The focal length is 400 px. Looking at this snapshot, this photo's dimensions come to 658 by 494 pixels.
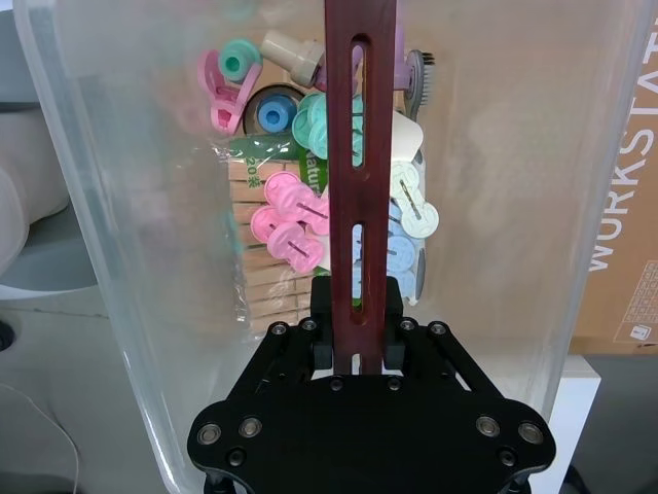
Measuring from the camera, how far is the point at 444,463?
101mm

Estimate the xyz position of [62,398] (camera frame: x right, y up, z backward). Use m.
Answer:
(-0.823, -0.471, -1.243)

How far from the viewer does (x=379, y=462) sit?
0.334 ft

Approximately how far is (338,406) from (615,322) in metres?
0.543

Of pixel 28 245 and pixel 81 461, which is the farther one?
pixel 81 461

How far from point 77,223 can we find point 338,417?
416 millimetres

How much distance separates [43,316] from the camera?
3.708 feet

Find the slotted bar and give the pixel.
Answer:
[360,154]

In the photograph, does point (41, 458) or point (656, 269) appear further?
point (41, 458)

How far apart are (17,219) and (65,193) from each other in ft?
0.448

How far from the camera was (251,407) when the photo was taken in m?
0.118

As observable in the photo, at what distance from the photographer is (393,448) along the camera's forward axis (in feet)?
0.345

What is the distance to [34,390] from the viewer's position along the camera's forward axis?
1232 millimetres

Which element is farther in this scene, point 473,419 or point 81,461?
point 81,461

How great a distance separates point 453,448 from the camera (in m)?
0.105

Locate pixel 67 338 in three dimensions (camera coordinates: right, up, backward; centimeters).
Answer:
(-75.0, -26.2, -115.6)

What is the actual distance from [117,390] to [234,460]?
1.335 m

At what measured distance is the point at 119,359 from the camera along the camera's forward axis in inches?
46.56
